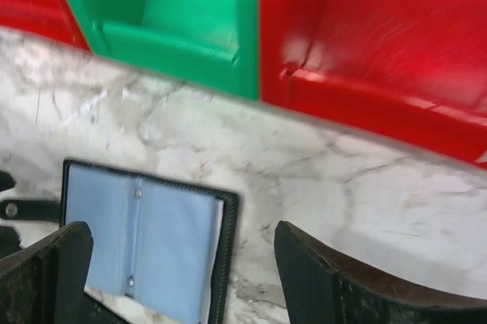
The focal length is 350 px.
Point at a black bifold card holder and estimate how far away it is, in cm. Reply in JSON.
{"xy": [162, 221], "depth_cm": 25.6}
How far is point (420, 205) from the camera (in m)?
0.188
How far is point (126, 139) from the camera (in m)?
0.269
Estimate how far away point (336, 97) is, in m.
0.162
